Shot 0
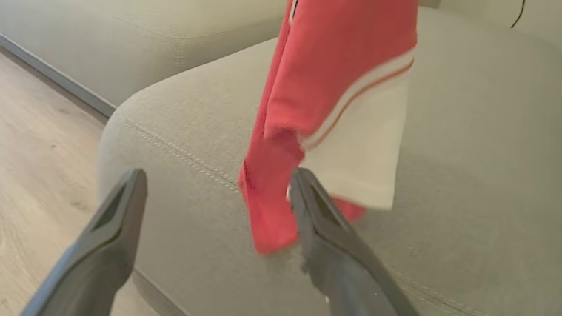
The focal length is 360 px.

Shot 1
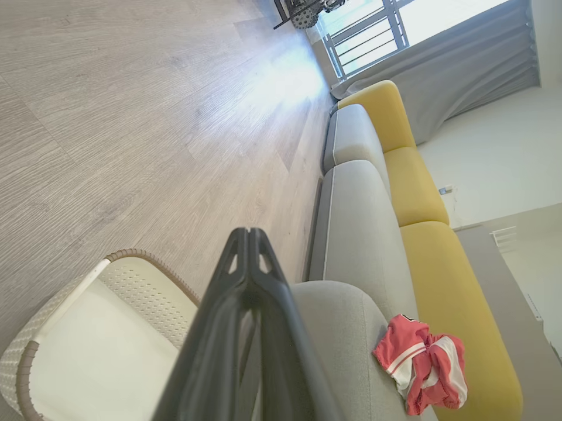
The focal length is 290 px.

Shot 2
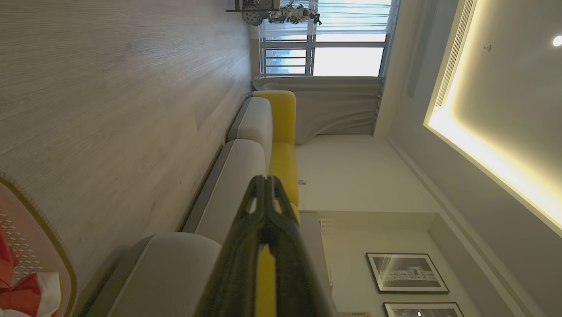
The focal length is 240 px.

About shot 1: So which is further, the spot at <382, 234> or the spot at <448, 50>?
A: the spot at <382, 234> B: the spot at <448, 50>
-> B
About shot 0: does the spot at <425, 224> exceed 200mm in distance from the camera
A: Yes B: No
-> A
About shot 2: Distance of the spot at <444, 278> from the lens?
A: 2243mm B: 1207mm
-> A
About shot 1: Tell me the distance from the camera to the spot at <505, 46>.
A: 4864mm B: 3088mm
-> B
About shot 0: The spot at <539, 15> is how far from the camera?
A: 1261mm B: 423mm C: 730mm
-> A
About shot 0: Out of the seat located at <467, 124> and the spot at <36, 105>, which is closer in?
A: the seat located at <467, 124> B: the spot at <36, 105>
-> A
